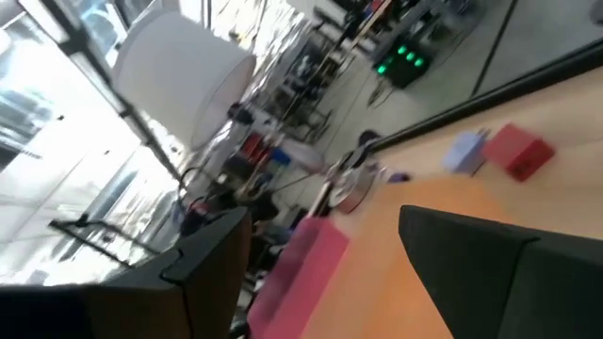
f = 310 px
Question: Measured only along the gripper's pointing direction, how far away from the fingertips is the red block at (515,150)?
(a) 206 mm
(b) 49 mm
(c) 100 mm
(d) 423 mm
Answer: a

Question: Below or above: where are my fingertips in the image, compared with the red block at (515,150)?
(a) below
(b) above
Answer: a

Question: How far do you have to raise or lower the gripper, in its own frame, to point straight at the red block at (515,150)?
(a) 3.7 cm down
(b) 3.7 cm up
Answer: a

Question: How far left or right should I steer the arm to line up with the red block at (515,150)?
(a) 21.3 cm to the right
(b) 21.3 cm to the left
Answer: a

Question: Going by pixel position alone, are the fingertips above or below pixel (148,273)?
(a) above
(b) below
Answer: a

